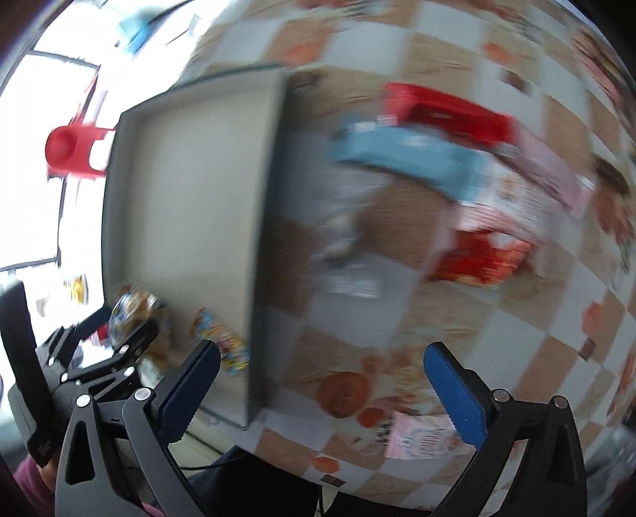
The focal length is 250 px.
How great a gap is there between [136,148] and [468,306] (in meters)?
0.342

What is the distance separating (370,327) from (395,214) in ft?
0.261

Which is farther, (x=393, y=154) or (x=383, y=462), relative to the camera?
(x=383, y=462)

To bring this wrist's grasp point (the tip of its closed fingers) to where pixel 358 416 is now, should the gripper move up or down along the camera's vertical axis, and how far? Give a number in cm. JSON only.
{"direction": "down", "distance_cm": 8.7}

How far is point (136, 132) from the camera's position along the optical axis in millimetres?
182

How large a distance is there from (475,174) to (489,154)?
0.020m

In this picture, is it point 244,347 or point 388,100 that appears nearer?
point 388,100

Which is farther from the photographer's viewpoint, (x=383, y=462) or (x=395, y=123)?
(x=383, y=462)

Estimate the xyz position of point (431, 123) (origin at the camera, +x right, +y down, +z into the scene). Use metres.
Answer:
(0.073, -0.096, 0.121)

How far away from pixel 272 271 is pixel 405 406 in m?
0.153

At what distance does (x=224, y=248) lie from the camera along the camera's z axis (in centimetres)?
16.8

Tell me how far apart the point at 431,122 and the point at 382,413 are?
0.727 feet

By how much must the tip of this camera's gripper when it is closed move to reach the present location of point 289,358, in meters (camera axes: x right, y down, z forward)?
(-0.023, 0.032, 0.062)

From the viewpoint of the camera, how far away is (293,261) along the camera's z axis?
0.173m

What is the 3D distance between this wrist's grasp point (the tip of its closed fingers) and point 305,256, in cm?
6.4

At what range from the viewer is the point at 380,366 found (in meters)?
0.170

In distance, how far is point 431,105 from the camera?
4.46 inches

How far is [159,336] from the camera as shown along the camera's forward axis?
20.4 centimetres

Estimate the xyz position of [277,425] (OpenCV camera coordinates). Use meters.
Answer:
(-0.041, 0.155, 0.214)

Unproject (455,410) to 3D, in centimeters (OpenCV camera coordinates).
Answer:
(5.3, 5.2, 7.2)

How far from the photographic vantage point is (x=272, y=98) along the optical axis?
141mm

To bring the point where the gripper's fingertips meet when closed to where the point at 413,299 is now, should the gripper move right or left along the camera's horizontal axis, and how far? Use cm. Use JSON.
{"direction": "right", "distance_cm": 6.3}

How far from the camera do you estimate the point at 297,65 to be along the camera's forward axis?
0.136m

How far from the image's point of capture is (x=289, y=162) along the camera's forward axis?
0.159 m

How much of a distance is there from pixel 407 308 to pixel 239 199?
13.7 cm
